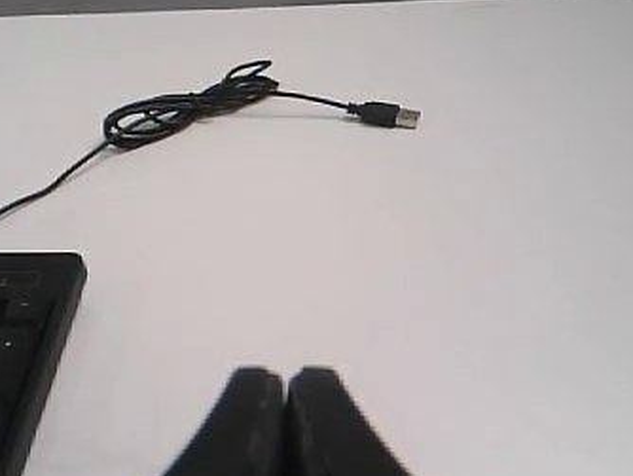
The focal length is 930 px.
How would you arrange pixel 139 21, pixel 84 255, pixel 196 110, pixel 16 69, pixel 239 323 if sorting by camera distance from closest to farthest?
pixel 239 323 → pixel 84 255 → pixel 196 110 → pixel 16 69 → pixel 139 21

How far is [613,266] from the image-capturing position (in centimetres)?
40.2

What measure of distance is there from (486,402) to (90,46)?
37.3cm

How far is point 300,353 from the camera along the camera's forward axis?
36.1cm

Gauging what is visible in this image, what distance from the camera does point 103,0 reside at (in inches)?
41.48

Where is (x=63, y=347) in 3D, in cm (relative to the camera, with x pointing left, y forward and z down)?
(9.7, 35.6, 4.2)

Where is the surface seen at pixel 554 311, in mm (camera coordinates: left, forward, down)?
(-95, 379, 29)

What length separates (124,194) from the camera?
451mm

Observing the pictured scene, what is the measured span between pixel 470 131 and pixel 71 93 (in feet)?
0.757

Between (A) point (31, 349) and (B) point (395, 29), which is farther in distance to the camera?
(B) point (395, 29)

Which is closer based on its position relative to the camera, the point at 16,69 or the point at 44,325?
the point at 44,325

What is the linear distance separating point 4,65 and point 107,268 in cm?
23.0

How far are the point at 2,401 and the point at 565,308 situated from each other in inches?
8.60

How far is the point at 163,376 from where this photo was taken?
352 millimetres

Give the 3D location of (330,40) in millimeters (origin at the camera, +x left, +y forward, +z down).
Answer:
(-9, 592, -125)

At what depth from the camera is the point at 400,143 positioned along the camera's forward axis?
19.16 inches

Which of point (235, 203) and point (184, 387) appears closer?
point (184, 387)

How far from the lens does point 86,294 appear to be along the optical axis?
0.391 metres

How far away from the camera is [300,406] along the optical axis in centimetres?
10.3

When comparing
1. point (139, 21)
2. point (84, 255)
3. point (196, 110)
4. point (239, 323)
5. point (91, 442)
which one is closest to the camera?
point (91, 442)

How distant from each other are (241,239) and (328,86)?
0.511ft

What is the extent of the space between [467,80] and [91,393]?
0.982 ft

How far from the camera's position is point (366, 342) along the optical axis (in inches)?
14.43
